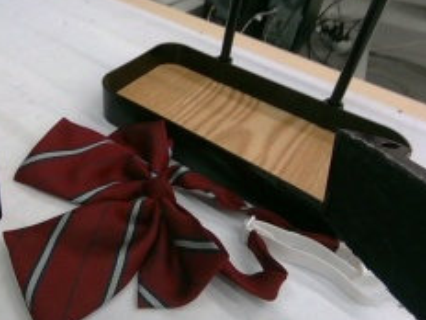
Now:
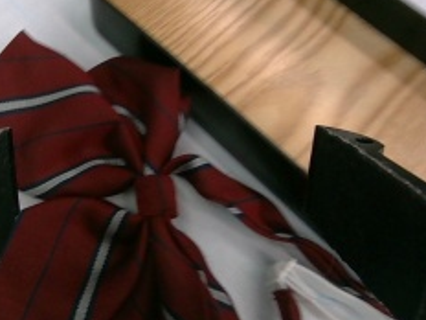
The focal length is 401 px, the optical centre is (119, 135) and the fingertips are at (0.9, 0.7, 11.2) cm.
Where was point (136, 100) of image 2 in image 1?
[139, 145]
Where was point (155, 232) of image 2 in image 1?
[164, 205]
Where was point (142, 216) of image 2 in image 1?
[153, 199]
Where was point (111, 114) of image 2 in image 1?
[125, 152]
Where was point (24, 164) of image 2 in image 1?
[70, 185]
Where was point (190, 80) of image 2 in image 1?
[174, 127]
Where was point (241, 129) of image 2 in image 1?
[213, 151]
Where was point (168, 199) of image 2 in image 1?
[168, 188]
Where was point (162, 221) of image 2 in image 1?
[167, 198]
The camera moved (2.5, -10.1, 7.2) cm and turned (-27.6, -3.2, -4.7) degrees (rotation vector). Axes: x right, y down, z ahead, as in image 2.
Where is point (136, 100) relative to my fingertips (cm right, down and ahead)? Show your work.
In image 1: (139, 145)
Lens distortion: small
Corrected for the turn = (139, 145) rotated by (27.6, 3.2, 4.7) degrees = (173, -59)
Shift in y = -59 − 100 = -159 px
Pixels from centre = -59 − 135 = -194 px
Depth = (focal length × move down − pixels from centre × move ahead) / shift = (401 × (-10.1) − (-194) × 7.2) / (-159) = (-4050.1 − (-1396.8)) / (-159) = -2653.3 / (-159) = 16.7 cm
Right of the camera = (x − centre x) × depth / focal length = (136 − 119) × 16.7 / 401 = 0.7 cm
Down from the camera = (y − centre y) × depth / focal length = (100 − 135) × 16.7 / 401 = -1.5 cm
From the fingertips = (right, down, depth) − fingertips = (0.7, -1.5, 16.7) − (0.9, 0.7, 11.2) = (-0.2, -2.2, 5.5) cm
If I closed now, would that point be between the fingertips? no
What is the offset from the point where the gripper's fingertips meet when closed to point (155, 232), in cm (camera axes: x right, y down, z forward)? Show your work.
In image 1: (164, 205)
Lens distortion: small
Corrected for the turn = (164, 205) rotated by (27.6, 3.2, 4.7) degrees = (191, 12)
Shift in y = 12 − 232 = -220 px
Pixels from centre = 12 − 135 = -123 px
Depth = (focal length × move down − pixels from centre × move ahead) / shift = (401 × (-10.1) − (-123) × 7.2) / (-220) = (-4050.1 − (-885.6)) / (-220) = -3164.5 / (-220) = 14.4 cm
Right of the camera = (x − centre x) × depth / focal length = (155 − 119) × 14.4 / 401 = 1.3 cm
Down from the camera = (y − centre y) × depth / focal length = (232 − 135) × 14.4 / 401 = 3.5 cm
From the fingertips = (right, down, depth) − fingertips = (1.3, 3.5, 14.4) − (0.9, 0.7, 11.2) = (0.4, 2.8, 3.2) cm
If I closed now, would that point be between the fingertips? no
